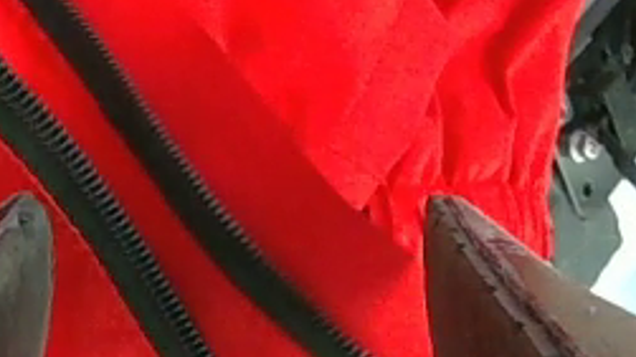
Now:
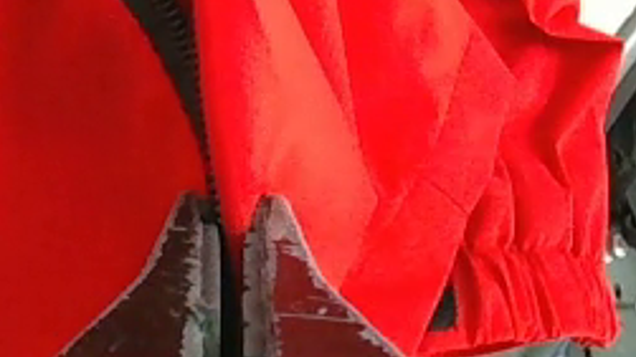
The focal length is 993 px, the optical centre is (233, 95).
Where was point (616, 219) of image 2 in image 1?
[589, 123]
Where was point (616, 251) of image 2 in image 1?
[588, 153]
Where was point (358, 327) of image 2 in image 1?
on the gripper
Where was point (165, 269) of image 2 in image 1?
on the gripper
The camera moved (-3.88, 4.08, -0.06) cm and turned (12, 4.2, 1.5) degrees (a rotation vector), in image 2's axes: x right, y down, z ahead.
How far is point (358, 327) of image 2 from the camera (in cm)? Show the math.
Match in image 1: it moves with the camera, so can't triangulate
Estimated depth ≈ 9.6 cm
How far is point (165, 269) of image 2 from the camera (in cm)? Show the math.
Match in image 1: it moves with the camera, so can't triangulate
Estimated depth ≈ 11.4 cm
